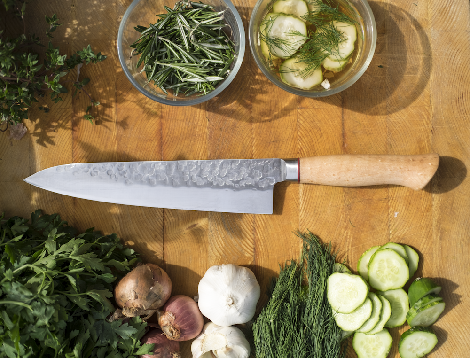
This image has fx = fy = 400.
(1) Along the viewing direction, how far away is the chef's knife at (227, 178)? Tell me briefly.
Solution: 35.7 centimetres.
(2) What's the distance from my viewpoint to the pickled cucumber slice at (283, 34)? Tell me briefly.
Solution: Roughly 33.8 centimetres from the viewpoint.
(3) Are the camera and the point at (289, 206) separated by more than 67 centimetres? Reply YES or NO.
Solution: NO.
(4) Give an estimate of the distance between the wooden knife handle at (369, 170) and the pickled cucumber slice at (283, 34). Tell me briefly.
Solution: 13.7 centimetres or so.
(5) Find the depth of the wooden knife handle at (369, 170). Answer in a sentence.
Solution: The depth is 34.9 centimetres.
